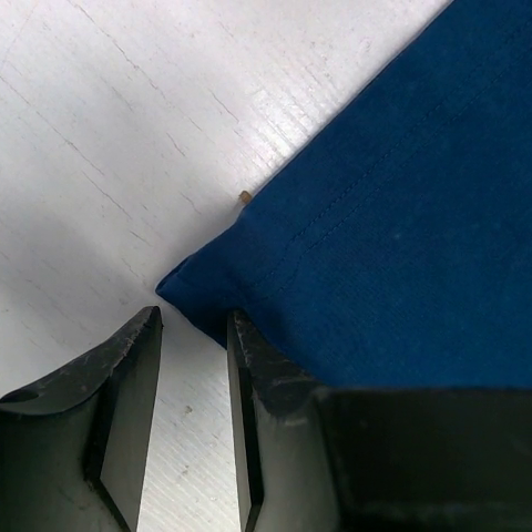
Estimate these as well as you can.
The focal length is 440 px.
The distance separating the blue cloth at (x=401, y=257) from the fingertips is 7.3 cm.
